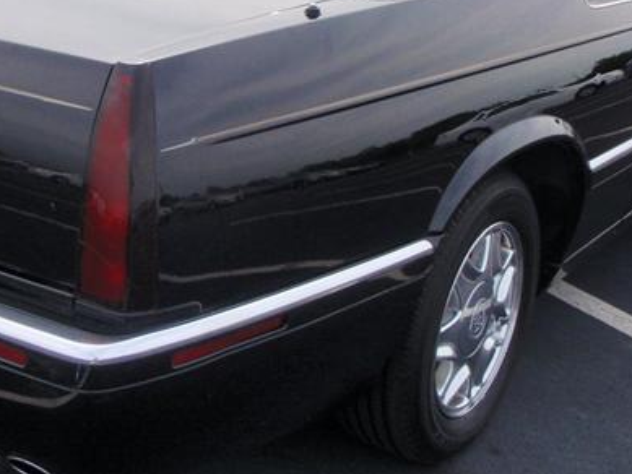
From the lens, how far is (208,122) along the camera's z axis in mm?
2015

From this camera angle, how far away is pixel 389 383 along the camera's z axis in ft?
8.75

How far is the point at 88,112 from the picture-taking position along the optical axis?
76.5 inches

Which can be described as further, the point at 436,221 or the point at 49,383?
the point at 436,221

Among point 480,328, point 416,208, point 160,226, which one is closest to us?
point 160,226

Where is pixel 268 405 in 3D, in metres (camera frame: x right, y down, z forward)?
(-0.10, 0.34, 2.26)

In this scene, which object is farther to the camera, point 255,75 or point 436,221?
point 436,221

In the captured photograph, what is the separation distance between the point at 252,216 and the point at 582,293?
239 centimetres

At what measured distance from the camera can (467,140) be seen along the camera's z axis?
2627 millimetres

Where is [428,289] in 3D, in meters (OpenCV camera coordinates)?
(0.25, 0.12, 2.60)

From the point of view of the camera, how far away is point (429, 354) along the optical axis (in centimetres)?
269

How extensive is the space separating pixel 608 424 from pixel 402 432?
790 millimetres

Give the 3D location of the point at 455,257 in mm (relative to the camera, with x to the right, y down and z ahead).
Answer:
(325, 45, 2674)

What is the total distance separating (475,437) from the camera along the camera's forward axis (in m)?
3.09

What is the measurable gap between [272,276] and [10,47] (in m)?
0.67

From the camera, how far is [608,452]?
124 inches

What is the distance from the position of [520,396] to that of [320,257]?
1357 millimetres

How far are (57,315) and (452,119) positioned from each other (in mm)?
1049

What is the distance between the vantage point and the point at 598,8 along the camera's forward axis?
3303mm

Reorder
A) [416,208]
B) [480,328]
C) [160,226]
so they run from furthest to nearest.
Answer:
[480,328]
[416,208]
[160,226]

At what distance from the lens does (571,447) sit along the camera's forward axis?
3144 millimetres

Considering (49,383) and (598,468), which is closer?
(49,383)

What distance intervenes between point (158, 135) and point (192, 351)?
0.40 metres
